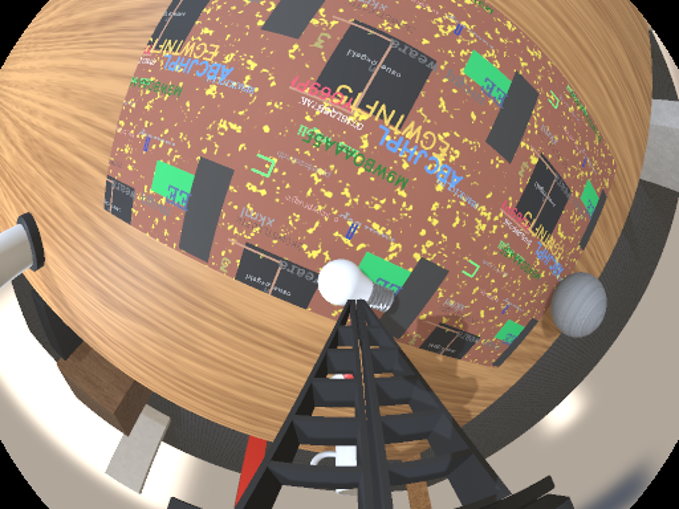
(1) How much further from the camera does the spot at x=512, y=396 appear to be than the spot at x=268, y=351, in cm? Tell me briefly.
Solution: My estimate is 150.5 cm.
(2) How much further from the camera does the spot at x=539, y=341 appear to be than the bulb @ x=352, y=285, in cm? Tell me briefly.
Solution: My estimate is 7.5 cm.
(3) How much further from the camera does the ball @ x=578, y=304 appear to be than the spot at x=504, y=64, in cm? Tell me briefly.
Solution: My estimate is 2.9 cm.
